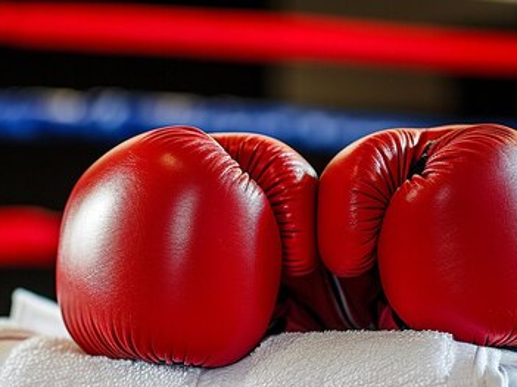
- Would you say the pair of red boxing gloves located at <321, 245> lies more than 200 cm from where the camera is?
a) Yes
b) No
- b
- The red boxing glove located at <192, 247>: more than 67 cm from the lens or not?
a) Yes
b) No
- a
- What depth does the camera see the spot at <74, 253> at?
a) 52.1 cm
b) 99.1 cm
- b
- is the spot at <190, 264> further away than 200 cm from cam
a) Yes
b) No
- b
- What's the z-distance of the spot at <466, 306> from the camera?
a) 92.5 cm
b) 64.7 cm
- a
